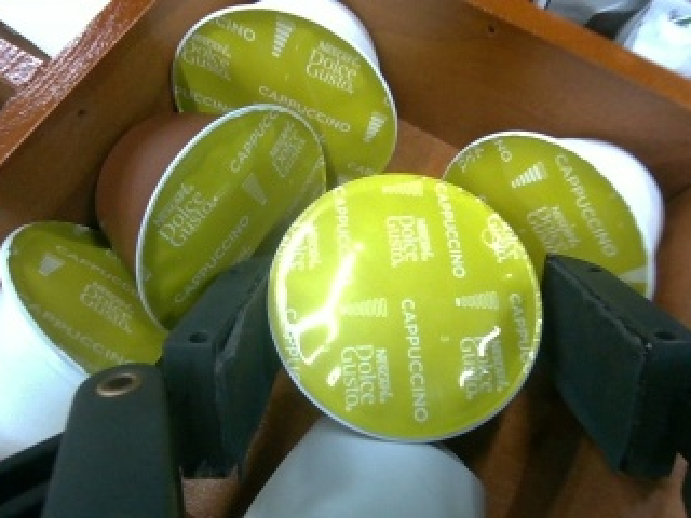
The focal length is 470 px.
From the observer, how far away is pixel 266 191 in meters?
0.100

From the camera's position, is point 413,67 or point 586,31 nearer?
point 586,31

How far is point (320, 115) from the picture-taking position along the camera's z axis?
0.108 meters

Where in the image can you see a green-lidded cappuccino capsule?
[404,305]

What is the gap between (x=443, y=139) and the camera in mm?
141

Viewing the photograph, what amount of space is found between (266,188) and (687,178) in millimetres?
97

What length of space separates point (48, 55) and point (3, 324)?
56 millimetres

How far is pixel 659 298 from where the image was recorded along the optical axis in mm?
95

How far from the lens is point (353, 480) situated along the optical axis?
0.078 m

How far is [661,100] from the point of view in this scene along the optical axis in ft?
0.309

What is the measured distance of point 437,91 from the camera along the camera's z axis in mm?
125

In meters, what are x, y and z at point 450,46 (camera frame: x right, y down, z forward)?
(0.025, -0.051, 0.110)

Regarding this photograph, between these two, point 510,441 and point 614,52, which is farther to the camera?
point 510,441

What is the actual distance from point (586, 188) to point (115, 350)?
0.299ft

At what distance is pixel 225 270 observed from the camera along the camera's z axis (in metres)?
0.088

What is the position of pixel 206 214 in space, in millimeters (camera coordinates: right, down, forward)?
(-26, -8, 89)

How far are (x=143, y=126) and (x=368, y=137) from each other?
0.049 m
